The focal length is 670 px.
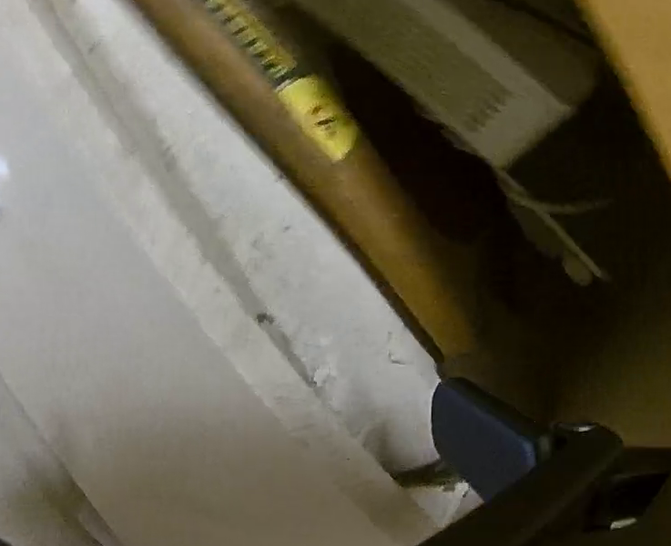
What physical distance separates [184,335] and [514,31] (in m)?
0.14

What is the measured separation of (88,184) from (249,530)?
0.13 meters

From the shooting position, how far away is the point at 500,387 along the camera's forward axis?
0.24 meters

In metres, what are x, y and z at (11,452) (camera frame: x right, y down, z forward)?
(-0.112, 0.066, 0.214)

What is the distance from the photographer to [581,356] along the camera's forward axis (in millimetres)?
264

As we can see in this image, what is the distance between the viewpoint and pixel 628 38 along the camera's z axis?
0.345ft

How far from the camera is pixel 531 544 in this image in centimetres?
7.0

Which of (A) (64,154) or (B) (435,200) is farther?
(B) (435,200)

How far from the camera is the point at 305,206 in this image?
224mm

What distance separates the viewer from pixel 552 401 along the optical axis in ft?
0.84

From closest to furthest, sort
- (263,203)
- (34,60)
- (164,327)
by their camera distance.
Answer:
(34,60), (164,327), (263,203)

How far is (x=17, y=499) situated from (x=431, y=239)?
17.2 cm

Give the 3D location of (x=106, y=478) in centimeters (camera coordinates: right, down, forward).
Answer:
(-8.1, 7.7, 23.1)

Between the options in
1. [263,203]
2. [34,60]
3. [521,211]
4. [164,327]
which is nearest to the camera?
[34,60]

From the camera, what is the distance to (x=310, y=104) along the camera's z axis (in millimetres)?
206

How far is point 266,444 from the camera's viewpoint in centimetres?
19.8

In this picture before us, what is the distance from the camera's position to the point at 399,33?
212 millimetres

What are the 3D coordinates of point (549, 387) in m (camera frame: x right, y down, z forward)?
(0.087, 0.046, 0.261)

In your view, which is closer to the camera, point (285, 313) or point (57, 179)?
point (57, 179)

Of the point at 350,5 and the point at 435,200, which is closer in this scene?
the point at 350,5

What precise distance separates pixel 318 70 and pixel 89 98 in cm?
8.2

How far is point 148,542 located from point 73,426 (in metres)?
0.06

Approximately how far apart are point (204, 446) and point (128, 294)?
0.181ft
